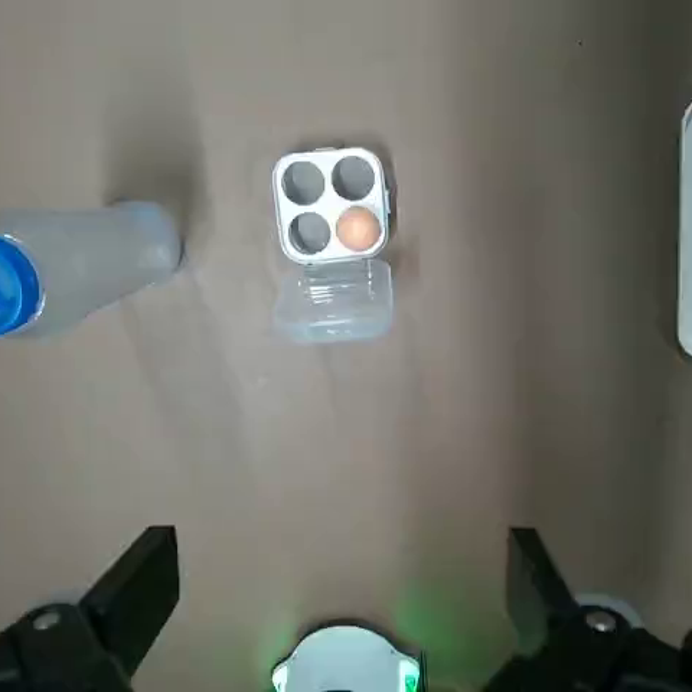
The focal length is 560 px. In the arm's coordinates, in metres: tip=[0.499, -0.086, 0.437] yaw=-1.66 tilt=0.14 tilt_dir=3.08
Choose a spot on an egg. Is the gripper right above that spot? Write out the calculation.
Egg: at (358, 232)
Spot straight below the gripper: (370, 313)
Error right in the picture: about -0.012 m
Error up in the picture: about 0.061 m
Picture right, in the arm's axes = (cos(yaw), sin(yaw)) = (cos(-1.66), sin(-1.66)) = (-0.089, -0.996)
Picture up, in the arm's axes = (-sin(yaw), cos(yaw)) = (0.996, -0.089)
Move = error right * picture right + error up * picture up = -0.012 * (-0.089, -0.996) + 0.061 * (0.996, -0.089) = (0.062, 0.007) m
Goal = tip + move = (0.499, -0.086) + (0.062, 0.007) = (0.561, -0.079) m
Distance to move = sqrt(0.062^2 + 0.007^2) = 0.062 m
Lined up (within 0.02 m)? 0.062 >= 0.02, so no
